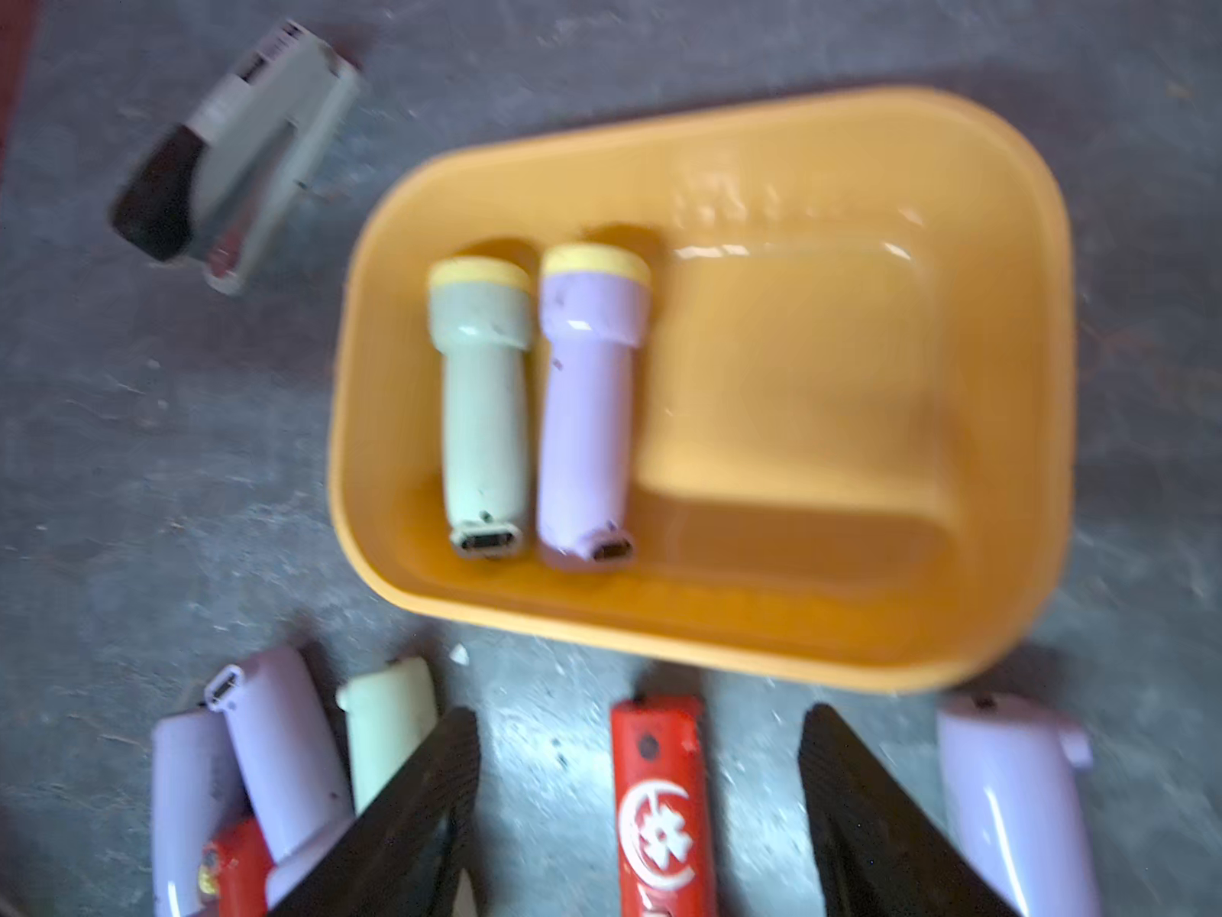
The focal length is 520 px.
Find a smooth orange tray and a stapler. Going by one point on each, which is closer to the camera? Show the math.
Smooth orange tray: pixel (851, 485), depth ≈ 20.5 cm
Stapler: pixel (205, 202), depth ≈ 28.5 cm
Compare the depths: 20.5 < 28.5
Answer: smooth orange tray
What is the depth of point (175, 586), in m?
0.318
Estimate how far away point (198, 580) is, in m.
0.313
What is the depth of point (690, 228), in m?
0.221
